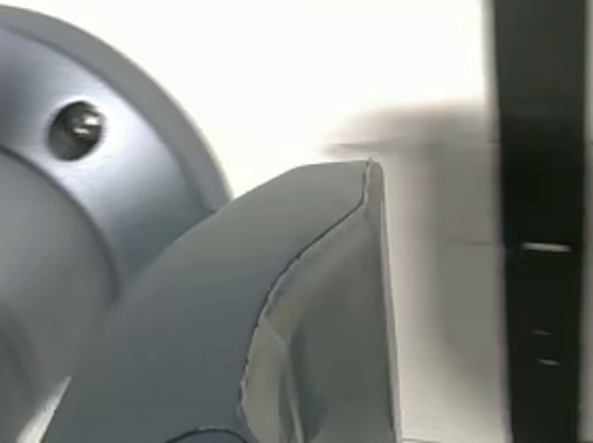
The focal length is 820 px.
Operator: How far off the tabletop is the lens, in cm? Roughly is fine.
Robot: The lens's height over the tabletop is 15 centimetres.
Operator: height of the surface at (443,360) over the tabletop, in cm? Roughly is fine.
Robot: The surface at (443,360) is 0 centimetres above the tabletop.
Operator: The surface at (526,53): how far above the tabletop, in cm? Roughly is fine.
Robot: Measured up from the tabletop, the surface at (526,53) is at 0 centimetres.
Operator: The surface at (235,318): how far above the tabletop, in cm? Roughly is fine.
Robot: The surface at (235,318) is 9 centimetres above the tabletop.
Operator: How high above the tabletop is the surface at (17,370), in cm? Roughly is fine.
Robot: The surface at (17,370) is 6 centimetres above the tabletop.
